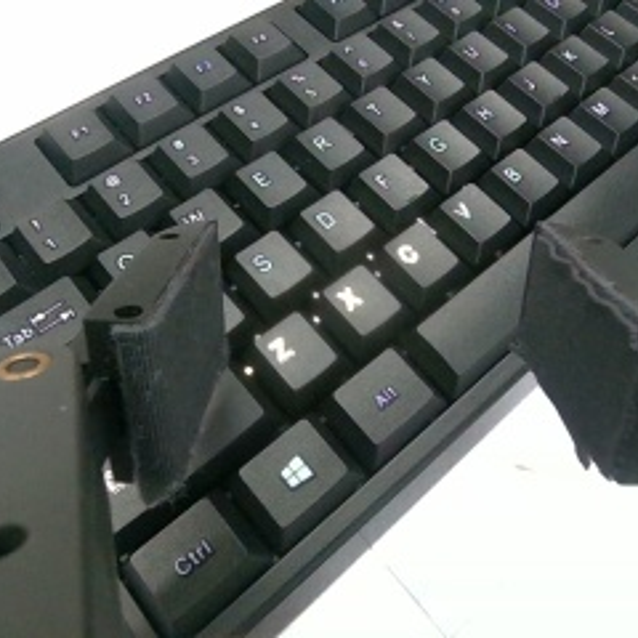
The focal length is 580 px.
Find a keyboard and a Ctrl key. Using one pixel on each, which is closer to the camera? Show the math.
Keyboard: pixel (376, 131), depth ~ 14.9 cm
Ctrl key: pixel (187, 572), depth ~ 10.2 cm
Depths: 10.2 < 14.9
Answer: Ctrl key
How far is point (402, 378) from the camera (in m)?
0.121
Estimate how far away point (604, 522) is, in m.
0.127
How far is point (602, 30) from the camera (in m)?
0.173
